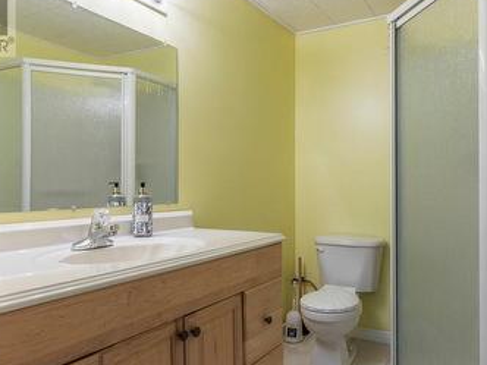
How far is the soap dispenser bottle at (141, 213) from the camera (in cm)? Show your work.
Edge pixels: (142, 181), (142, 237)
Physical size ≈ 22.5 cm
Apparent size = 237 - 181 = 56 px
Focal length ≈ 350 px
Distance = focal length * physical size / apparent size = 350 * 22.5 / 56 = 140.6 cm
